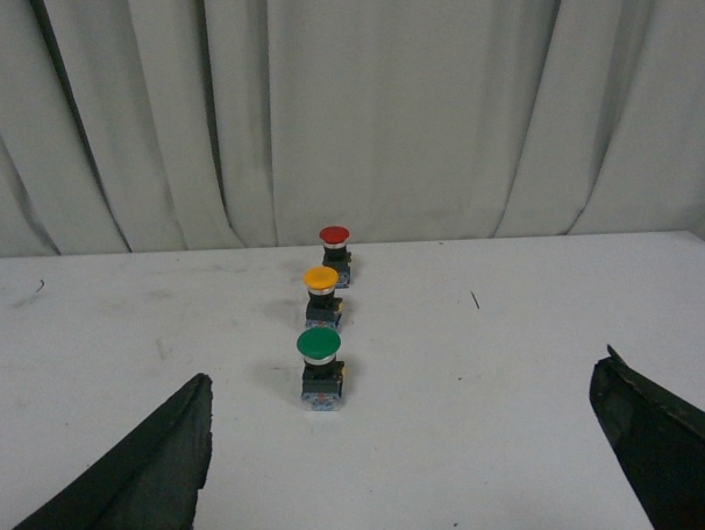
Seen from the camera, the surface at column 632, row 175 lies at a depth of 65.4 cm.
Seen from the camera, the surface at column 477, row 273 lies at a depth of 63.8 cm.
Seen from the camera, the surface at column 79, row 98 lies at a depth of 56.6 cm.
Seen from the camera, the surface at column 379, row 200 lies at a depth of 66.7 cm.
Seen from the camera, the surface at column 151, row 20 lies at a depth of 51.8 cm.
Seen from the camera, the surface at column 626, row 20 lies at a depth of 55.0 cm.
